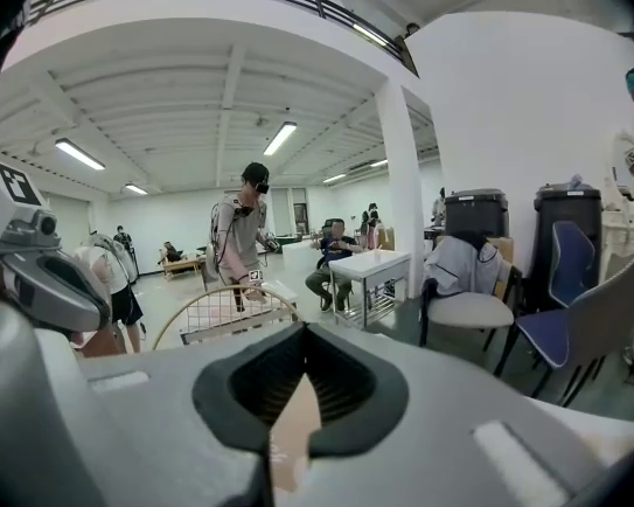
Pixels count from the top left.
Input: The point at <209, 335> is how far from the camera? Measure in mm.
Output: 826 millimeters.
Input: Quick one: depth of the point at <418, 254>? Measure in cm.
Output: 167.5 centimeters.
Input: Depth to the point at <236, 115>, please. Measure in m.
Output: 1.943 meters.
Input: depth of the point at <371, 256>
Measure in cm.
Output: 174.6 centimeters.
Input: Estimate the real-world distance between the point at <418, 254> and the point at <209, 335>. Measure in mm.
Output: 1868 millimeters.
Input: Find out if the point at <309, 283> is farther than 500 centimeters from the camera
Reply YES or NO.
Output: NO.
